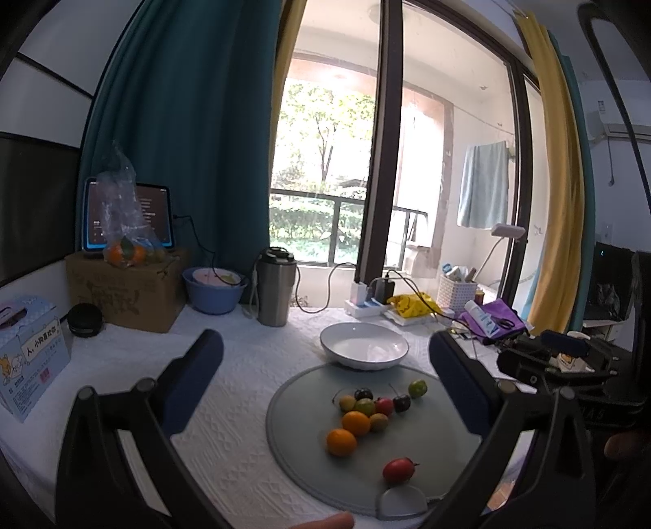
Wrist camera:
Tell me which of the spot at (261, 57) and the spot at (253, 421) sits nearer to the lens.
=> The spot at (253, 421)
Please give distance of the spot at (437, 182) from the spot at (267, 171).
=> Approx. 217.0 centimeters
what is distance of the spot at (460, 259) to the camera
=> Approx. 227.6 centimeters
The spot at (224, 239) — depth?
=> Approx. 61.7 centimeters
Which is nearer in depth, the spot at (437, 182) or the spot at (267, 171)?
=> The spot at (267, 171)
Tell me if the spot at (119, 260) is nearer to the camera than 60 centimeters. Answer yes or no.
=> Yes
